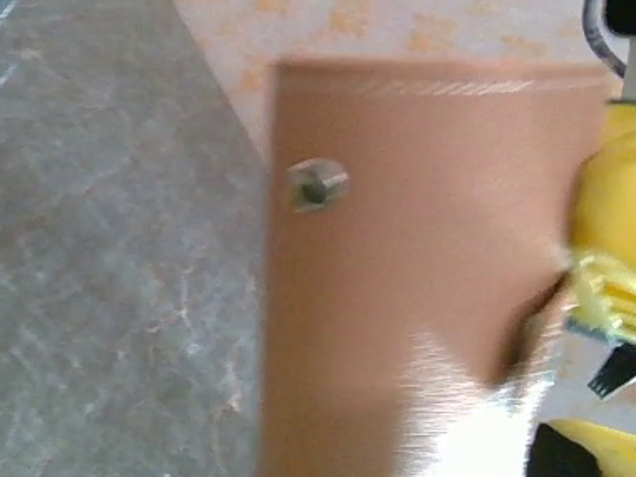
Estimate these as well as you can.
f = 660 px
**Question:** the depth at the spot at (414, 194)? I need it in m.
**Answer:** around 0.095 meters

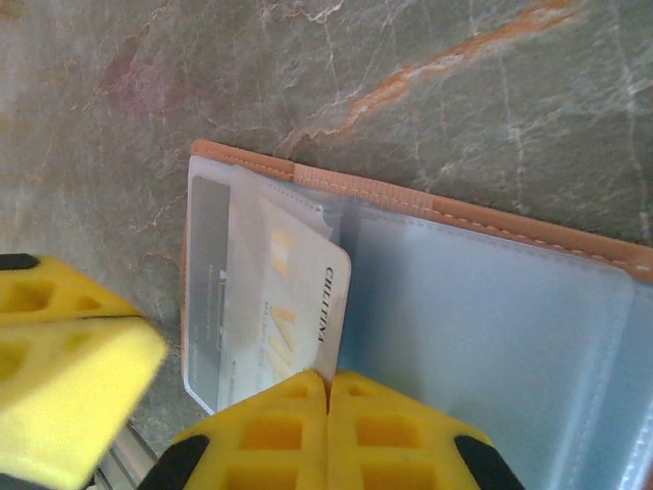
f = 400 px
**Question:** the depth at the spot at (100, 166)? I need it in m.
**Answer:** around 0.229 meters

